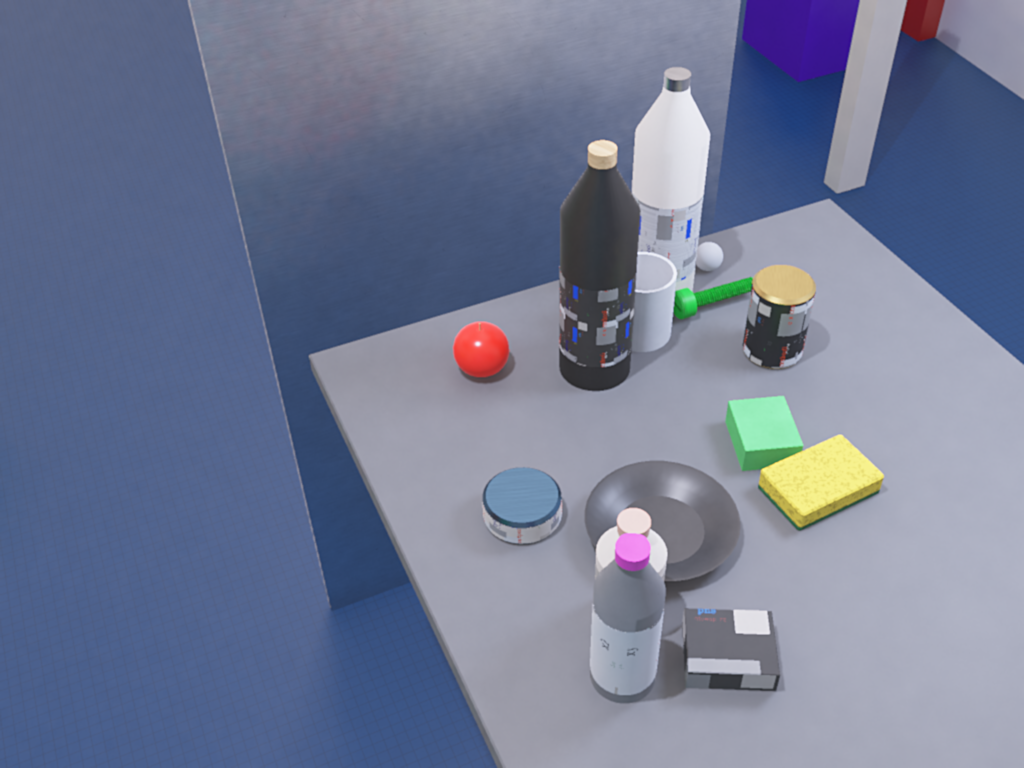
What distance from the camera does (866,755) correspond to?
1001 millimetres

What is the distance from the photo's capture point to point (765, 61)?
385.7 cm

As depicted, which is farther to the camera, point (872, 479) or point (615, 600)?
point (872, 479)

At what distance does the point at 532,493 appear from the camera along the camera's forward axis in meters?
1.188

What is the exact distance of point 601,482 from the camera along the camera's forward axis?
1.214m

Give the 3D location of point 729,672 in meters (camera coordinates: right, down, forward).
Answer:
(0.201, 0.267, 1.033)

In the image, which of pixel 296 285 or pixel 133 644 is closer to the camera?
pixel 296 285

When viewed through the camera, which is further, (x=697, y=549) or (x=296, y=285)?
(x=296, y=285)

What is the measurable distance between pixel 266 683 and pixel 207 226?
1.556 m

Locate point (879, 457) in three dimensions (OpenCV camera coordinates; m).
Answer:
(0.415, 0.083, 1.261)

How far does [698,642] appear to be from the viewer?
1.057 metres

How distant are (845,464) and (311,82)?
2.793ft

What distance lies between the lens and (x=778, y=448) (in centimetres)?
123.0

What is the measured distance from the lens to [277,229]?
1625 millimetres

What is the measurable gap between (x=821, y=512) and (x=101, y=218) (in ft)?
8.726

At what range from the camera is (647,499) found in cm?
121.9

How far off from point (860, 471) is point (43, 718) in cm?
162.3
